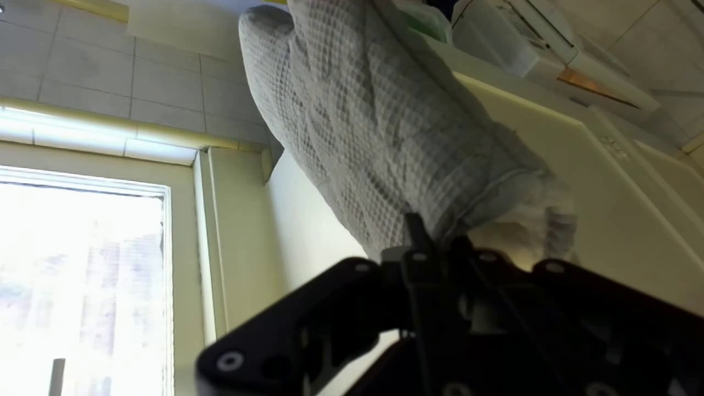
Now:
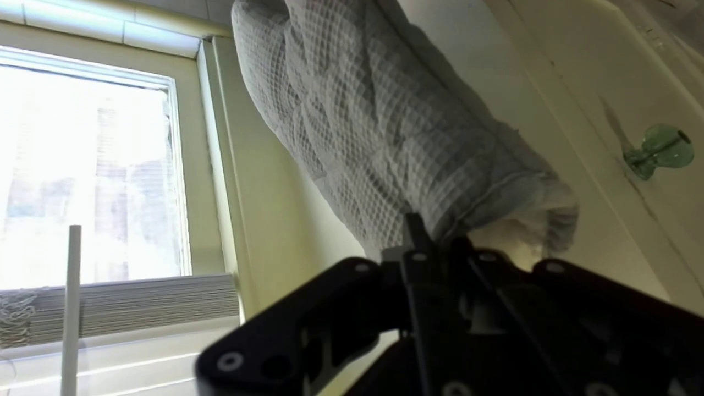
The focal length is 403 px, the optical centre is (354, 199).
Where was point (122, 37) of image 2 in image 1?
[123, 151]
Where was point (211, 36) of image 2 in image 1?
[207, 147]
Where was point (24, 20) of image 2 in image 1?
[33, 140]
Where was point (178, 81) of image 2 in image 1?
[173, 188]
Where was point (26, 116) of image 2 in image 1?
[22, 232]
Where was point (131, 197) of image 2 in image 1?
[118, 309]
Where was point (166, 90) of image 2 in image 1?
[161, 197]
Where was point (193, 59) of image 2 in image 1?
[190, 166]
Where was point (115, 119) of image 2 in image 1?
[110, 228]
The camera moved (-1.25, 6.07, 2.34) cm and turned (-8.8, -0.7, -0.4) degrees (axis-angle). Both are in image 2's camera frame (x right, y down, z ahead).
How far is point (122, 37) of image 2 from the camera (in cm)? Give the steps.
In image 1: (123, 151)
Lens distortion: small
Corrected for the turn = (123, 151) rotated by (8.8, 0.7, 0.4) degrees = (123, 85)
Disparity in y = 85 − 37 = 48 px
Pixels from centre = 85 − 199 = -114 px
Depth = (focal length × move down − pixels from centre × move ahead) / disparity = (403 × 6.07 − (-114) × 2.34) / 48 = (2446.21 − (-266.76)) / 48 = 2712.97 / 48 = 56.5 cm
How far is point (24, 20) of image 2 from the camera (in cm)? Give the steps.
In image 1: (33, 140)
Lens distortion: small
Corrected for the turn = (33, 140) rotated by (8.8, 0.7, 0.4) degrees = (30, 73)
Disparity in y = 73 − 20 = 53 px
Pixels from centre = 73 − 199 = -126 px
Depth = (focal length × move down − pixels from centre × move ahead) / disparity = (403 × 6.07 − (-126) × 2.34) / 53 = (2446.21 − (-294.84)) / 53 = 2741.05 / 53 = 51.7 cm
